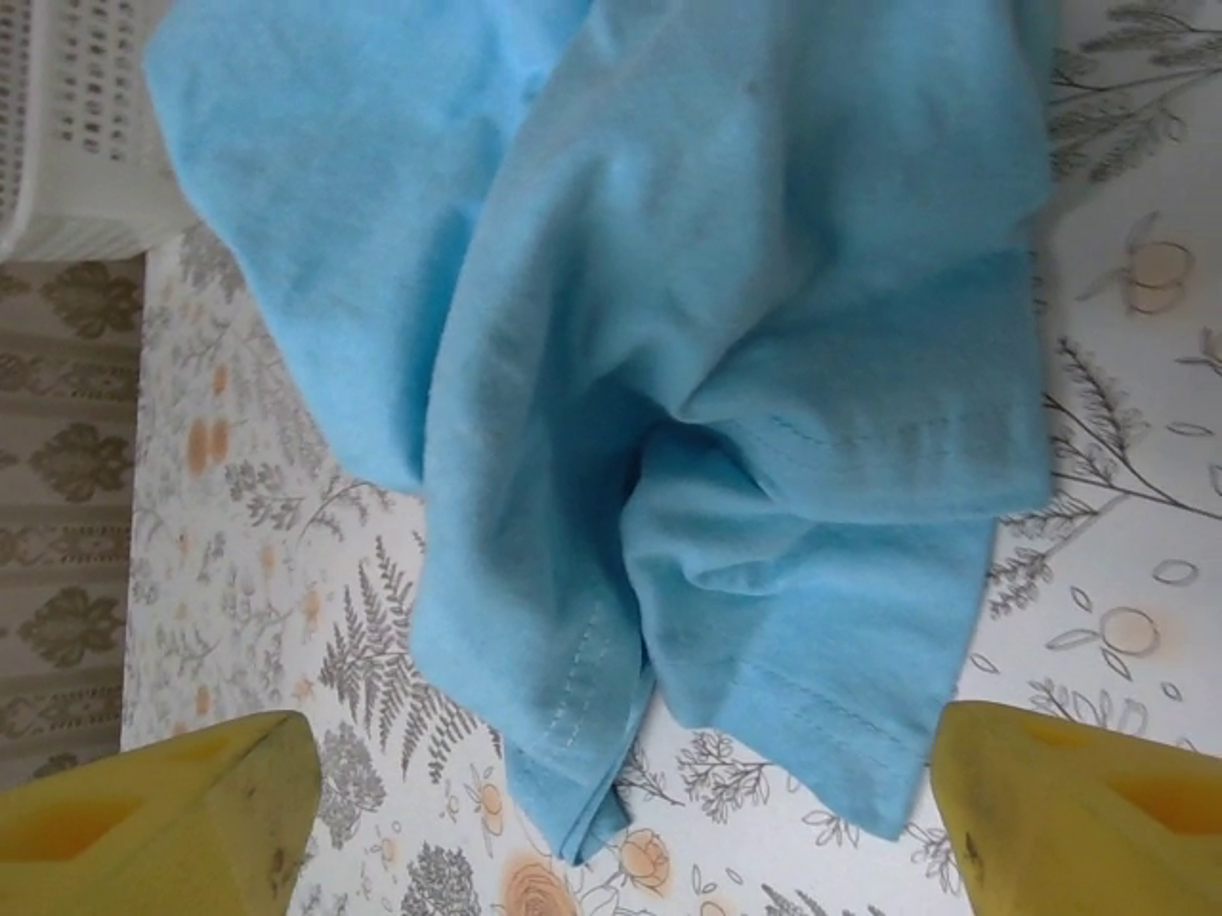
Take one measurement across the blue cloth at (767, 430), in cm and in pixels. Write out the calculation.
Real size ≈ 16.8 cm
Edge pixels: (323, 430), (1045, 430)
Apparent size = 1045 - 323 = 722 px
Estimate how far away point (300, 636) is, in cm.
37.5
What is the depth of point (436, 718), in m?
0.292
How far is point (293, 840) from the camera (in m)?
0.088
